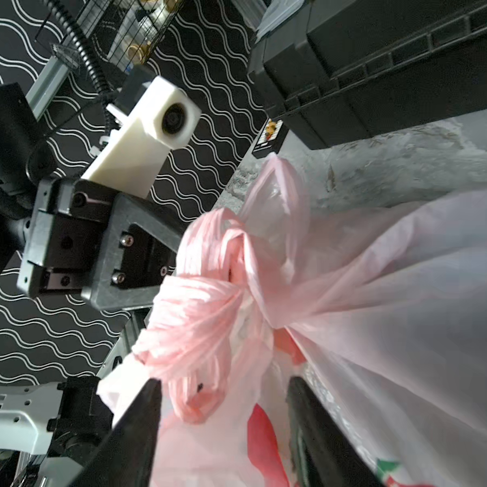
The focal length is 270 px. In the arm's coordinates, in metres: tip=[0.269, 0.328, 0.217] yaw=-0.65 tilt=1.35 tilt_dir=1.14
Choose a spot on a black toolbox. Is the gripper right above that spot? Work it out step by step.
Black toolbox: at (364, 68)
Spot straight below the gripper: (424, 469)
Offset right in the picture ≈ 0.117 m (measured in the arm's xy plane; from this camera angle, the point appears left of the landing spot)
Offset up in the picture ≈ 0.290 m
Picture right, in the arm's axes = (cos(yaw), sin(yaw)) = (cos(-0.65), sin(-0.65)) = (0.796, -0.605)
Picture up, in the arm's axes = (-sin(yaw), cos(yaw)) = (0.605, 0.796)
Move = offset right × picture right + offset up × picture up = 0.117 × (0.796, -0.605) + 0.290 × (0.605, 0.796) = (0.269, 0.160) m
Goal = tip + move = (0.269, 0.328) + (0.269, 0.160) = (0.538, 0.488) m
Distance to move = √(0.269² + 0.160²) = 0.313 m
Lined up (within 0.02 m)? 0.313 ≥ 0.02, so no
